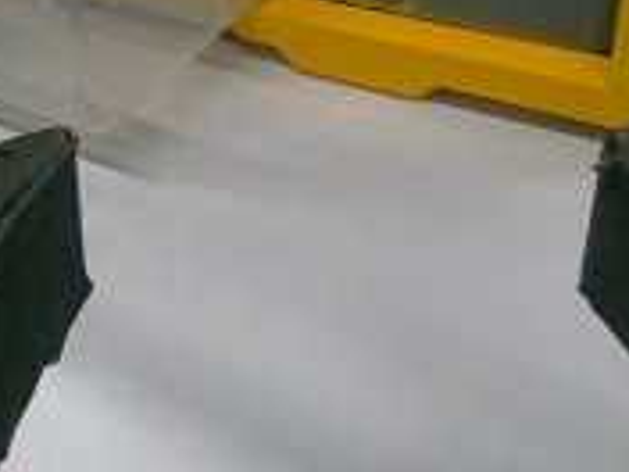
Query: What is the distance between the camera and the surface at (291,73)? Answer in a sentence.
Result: Looking through the camera, the surface at (291,73) is about 29.1 cm away.
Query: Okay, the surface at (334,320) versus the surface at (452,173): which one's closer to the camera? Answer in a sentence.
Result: Between the surface at (452,173) and the surface at (334,320), the nearer to the camera turns out to be the surface at (334,320).
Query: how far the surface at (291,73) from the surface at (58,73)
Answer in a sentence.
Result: The straight-line distance between the surface at (291,73) and the surface at (58,73) is 9.6 cm.
